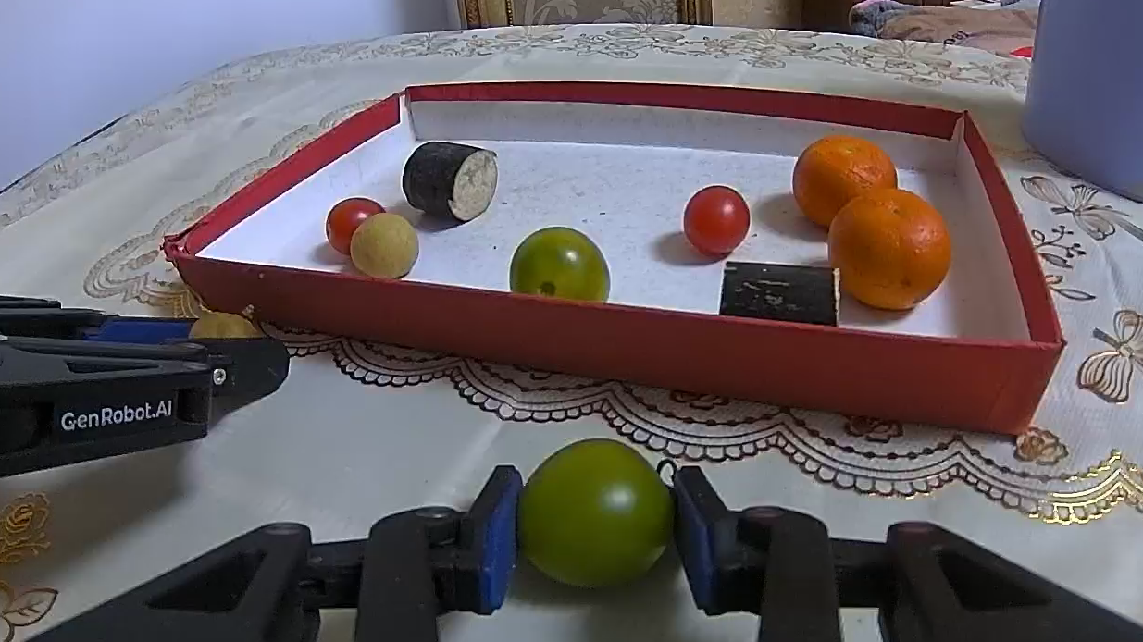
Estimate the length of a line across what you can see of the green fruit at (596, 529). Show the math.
Actual size ≈ 2.9 cm
Edges: (596, 439), (596, 586)
Size in the image = 586 - 439 = 147 px
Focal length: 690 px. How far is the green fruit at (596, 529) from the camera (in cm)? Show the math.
Distance = focal length · actual size / size in the image = 690 · 2.9 / 147 = 13.6 cm
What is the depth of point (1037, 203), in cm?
28.5
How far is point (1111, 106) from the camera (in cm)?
28.5
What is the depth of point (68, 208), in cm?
41.6
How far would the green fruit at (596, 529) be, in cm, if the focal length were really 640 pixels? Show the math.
Distance = focal length · actual size / size in the image = 640 · 2.9 / 147 = 12.6 cm
